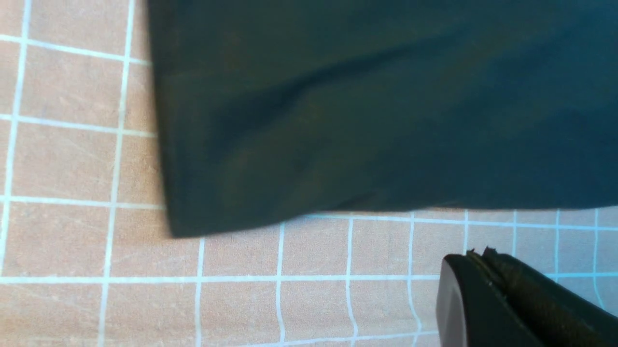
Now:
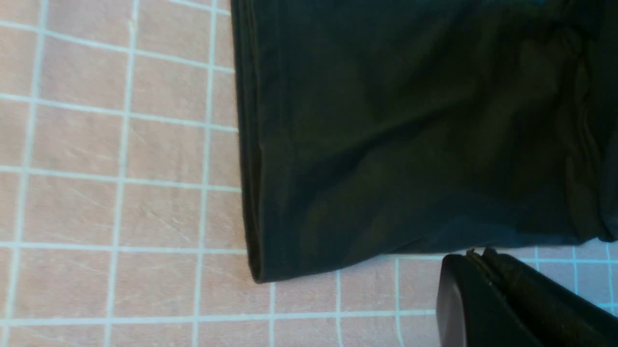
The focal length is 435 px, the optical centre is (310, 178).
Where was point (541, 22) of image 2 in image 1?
out of view
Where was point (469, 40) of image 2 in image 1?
out of view
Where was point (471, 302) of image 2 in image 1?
on the gripper
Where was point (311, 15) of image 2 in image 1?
out of view
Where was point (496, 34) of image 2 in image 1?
out of view
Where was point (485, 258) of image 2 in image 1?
on the gripper
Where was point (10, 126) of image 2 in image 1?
out of view
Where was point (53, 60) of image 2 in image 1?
out of view
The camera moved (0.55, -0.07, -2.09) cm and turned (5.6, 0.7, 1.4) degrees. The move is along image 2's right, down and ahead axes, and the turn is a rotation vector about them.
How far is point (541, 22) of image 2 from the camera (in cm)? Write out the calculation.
Same point in image 1: out of view, so can't triangulate
Depth: about 41.3 cm
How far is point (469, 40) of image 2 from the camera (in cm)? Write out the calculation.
Same point in image 1: out of view, so can't triangulate
Depth: about 37.4 cm
